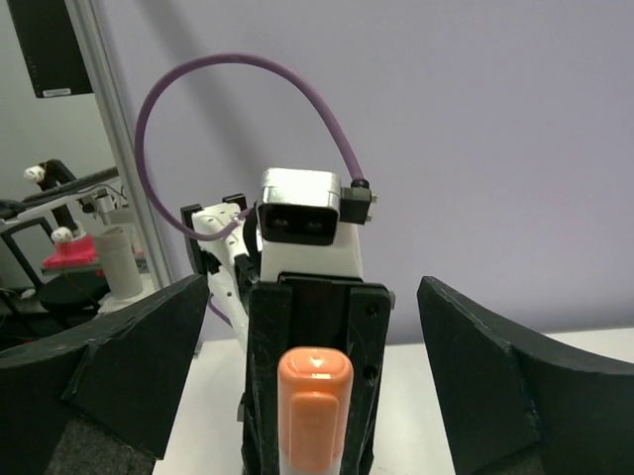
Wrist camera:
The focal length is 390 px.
Would pixel (169,344) be more than 70 mm from the camera in this shot? Return a boolean.
True

Out of pixel (158,28) and pixel (423,263), which is closer in?
Pixel (158,28).

What's the depth of pixel (591,44) in this frame? Answer in mm. Roughly is fine.
609 mm.

What's the depth to pixel (545,127)? Answer in mm. Roughly is fine.
661 mm.

What's the depth of pixel (218,419) in this frame? Answer in mm. Roughly is fine.
655 mm.

What's the length of the vector from pixel (218,419) to pixel (169,344)? Answer in mm. Roughly is fine.
622 mm.

What is the distance between the camera and pixel (388,163)? Answer in mm. Roughly is fine.
686 mm.

If you stretched a string from pixel (423,263) straight to pixel (388,163), how long would it be? Answer in mm. Roughly is fine.
211 mm.

